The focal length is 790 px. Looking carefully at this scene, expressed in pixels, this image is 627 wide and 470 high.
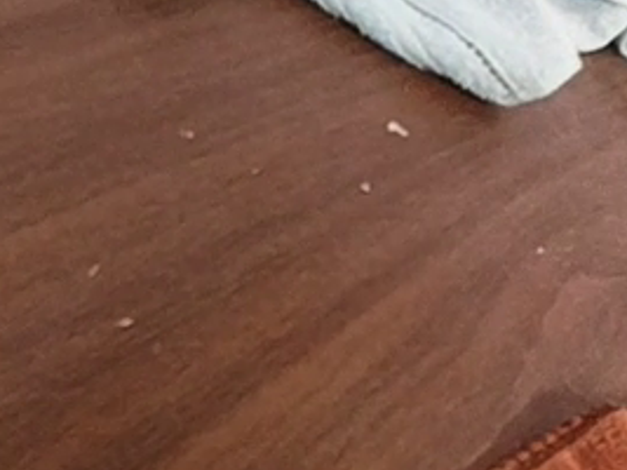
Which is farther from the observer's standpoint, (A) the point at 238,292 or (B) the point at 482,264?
(B) the point at 482,264

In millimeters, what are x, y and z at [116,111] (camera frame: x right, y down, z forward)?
(-44, -28, 172)

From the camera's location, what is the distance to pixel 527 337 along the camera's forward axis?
0.645ft

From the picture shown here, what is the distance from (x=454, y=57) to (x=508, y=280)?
0.080 metres

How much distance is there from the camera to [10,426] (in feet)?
0.381

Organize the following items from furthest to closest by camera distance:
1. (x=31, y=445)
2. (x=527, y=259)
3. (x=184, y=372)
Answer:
(x=527, y=259) → (x=184, y=372) → (x=31, y=445)

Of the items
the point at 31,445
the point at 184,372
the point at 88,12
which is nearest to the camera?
the point at 31,445

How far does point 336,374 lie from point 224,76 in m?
0.085

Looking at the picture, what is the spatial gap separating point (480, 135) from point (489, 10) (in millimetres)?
52

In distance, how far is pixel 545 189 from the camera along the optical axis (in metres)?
0.249

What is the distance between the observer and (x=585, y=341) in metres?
0.209

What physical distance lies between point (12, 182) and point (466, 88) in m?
0.155

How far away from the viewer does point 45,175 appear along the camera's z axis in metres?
0.151

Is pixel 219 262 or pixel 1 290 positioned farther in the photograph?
pixel 219 262

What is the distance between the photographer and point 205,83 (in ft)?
0.633

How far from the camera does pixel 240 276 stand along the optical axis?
16.0cm

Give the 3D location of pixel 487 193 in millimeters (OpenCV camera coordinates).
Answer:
(51, -13, 228)

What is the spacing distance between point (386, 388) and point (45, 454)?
7.3cm

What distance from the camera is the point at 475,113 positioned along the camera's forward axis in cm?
25.4

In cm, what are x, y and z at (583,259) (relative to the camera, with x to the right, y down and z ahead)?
(8.3, 0.6, 23.5)

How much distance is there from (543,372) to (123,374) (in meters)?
0.109

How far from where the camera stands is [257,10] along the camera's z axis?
0.226 meters

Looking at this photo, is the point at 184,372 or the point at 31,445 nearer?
the point at 31,445
